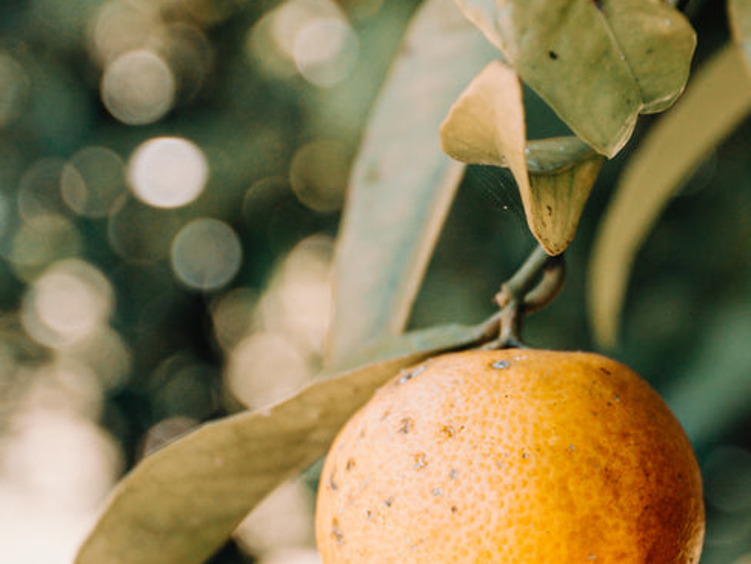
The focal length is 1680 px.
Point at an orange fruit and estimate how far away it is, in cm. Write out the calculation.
Position in the image: (510, 515)
Edge pixels: (317, 529), (699, 501)
Size in pixels = sqrt((699 - 317)^2 + (529 - 501)^2) = 383 px
Real size: about 6.5 cm
Depth = focal length * real size / size in pixels = 1680 * 6.5 / 383 = 28.5 cm
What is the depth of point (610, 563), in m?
0.29
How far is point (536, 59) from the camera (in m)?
0.22
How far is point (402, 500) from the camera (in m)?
0.28
